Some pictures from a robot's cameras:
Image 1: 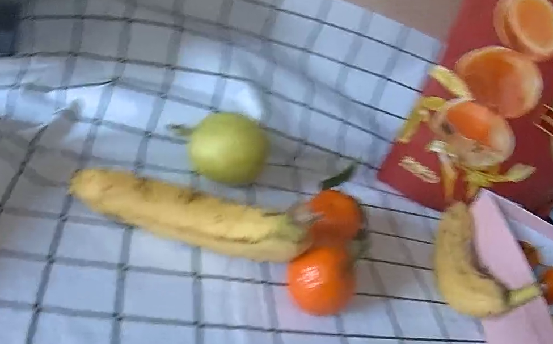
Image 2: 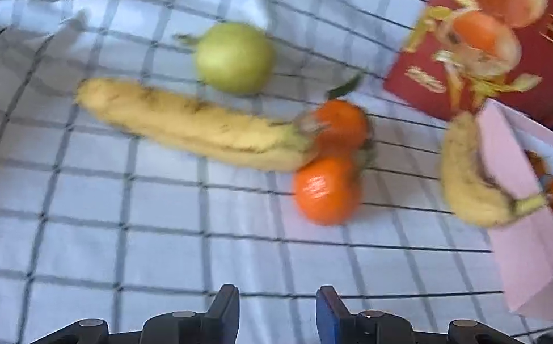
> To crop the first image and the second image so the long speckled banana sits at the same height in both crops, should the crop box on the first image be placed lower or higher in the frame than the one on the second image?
lower
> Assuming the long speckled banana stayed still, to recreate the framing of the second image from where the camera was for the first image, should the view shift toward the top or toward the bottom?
toward the bottom
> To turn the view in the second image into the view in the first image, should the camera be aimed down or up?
up
